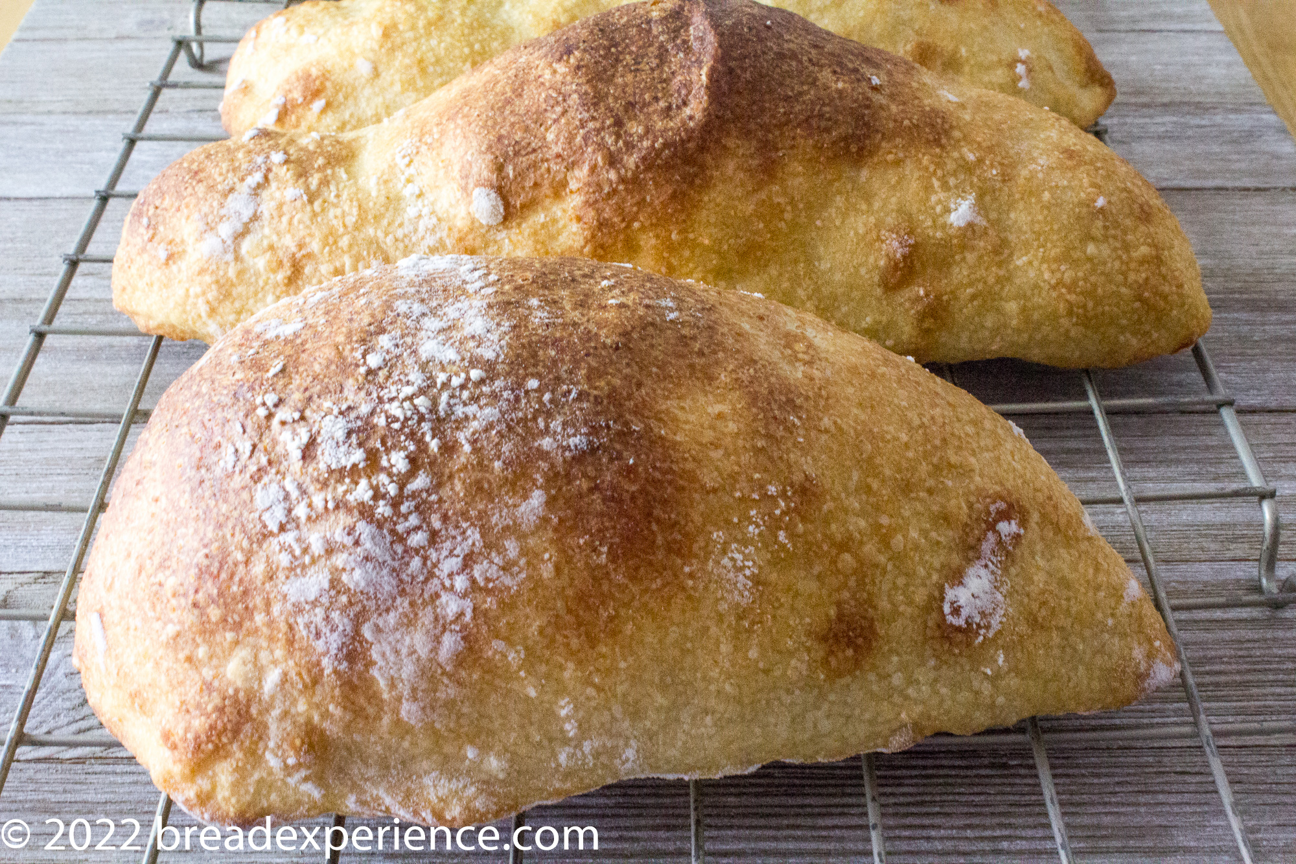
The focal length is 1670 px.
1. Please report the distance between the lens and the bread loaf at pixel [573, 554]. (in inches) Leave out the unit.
13.7
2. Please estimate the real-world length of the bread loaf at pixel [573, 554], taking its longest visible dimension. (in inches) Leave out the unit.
8.5
